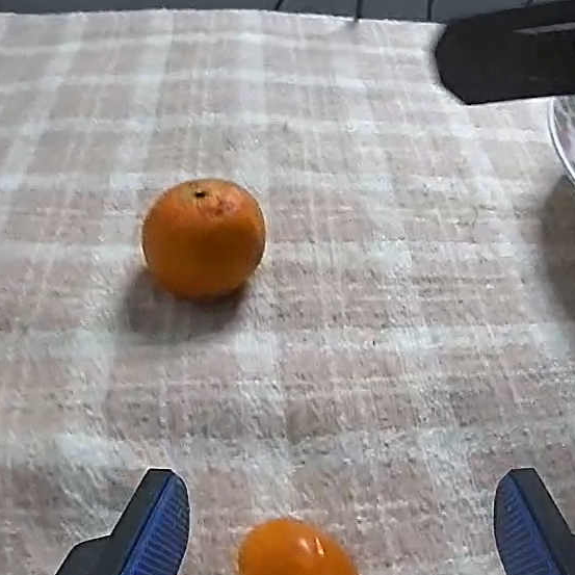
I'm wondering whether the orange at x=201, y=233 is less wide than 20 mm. no
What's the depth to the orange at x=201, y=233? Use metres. Its depth is about 0.183 m.
